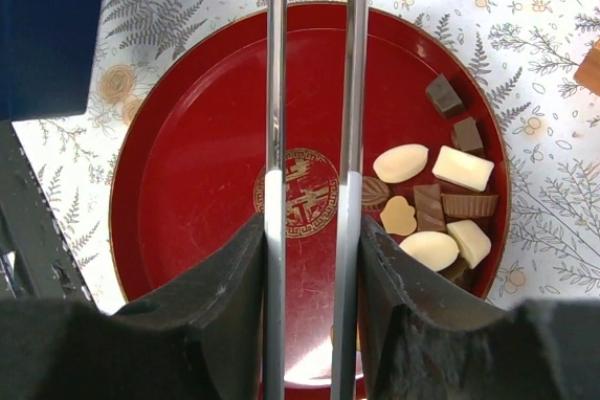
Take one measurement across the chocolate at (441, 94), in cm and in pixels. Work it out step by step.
Physical size ≈ 2.8 cm
Opposite edges: (433, 82), (456, 114)
Apparent size = sqrt((456 - 433)^2 + (114 - 82)^2) = 39 px
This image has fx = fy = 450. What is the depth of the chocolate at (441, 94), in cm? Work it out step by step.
Distance from the camera = focal length * physical size / apparent size = 450 * 2.8 / 39 = 32.3 cm
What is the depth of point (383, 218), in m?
0.31
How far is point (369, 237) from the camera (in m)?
0.12
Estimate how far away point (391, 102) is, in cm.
34.8
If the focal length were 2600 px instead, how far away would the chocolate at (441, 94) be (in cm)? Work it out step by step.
Distance from the camera = focal length * physical size / apparent size = 2600 * 2.8 / 39 = 186.7 cm
